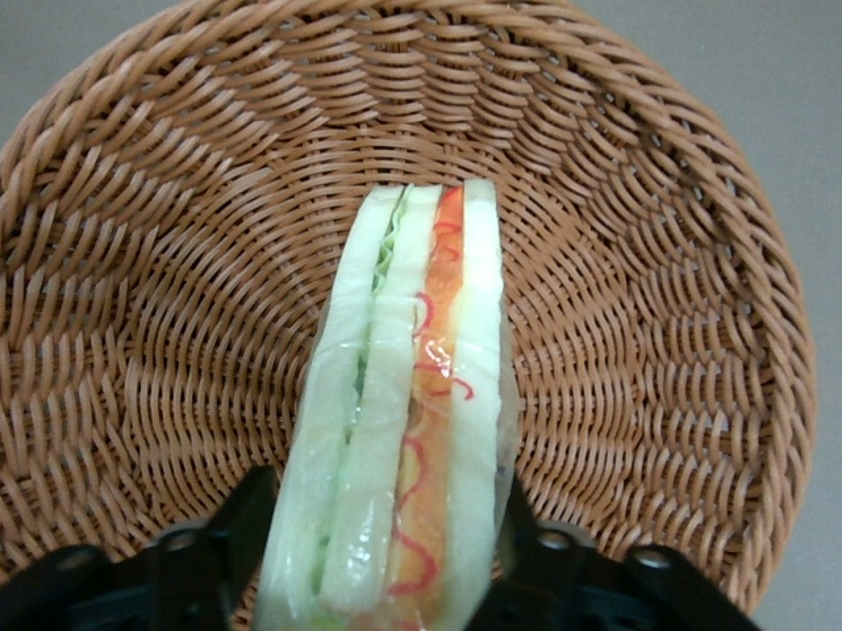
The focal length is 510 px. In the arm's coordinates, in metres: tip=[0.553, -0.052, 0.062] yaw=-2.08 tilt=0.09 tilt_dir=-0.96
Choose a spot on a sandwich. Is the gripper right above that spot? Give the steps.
Sandwich: at (401, 435)
Where the gripper would land: (386, 485)
Error right in the picture: about 0.006 m
Error up in the picture: about 0.028 m
Picture right, in the arm's axes = (cos(yaw), sin(yaw)) = (cos(-2.08), sin(-2.08)) = (-0.487, -0.873)
Picture up, in the arm's axes = (-sin(yaw), cos(yaw)) = (0.873, -0.487)
Move = error right * picture right + error up * picture up = 0.006 * (-0.487, -0.873) + 0.028 * (0.873, -0.487) = (0.022, -0.019) m
Target = tip + move = (0.553, -0.052) + (0.022, -0.019) = (0.575, -0.071) m
Distance to move = sqrt(0.022^2 + (-0.019)^2) = 0.029 m
Lined up (within 0.02 m)? 0.029 >= 0.02, so no
